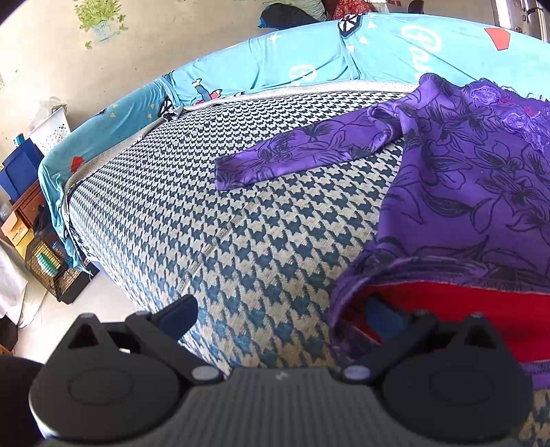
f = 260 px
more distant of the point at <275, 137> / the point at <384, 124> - The point at <275, 137>
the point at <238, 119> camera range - 0.52 metres
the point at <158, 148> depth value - 0.57 metres
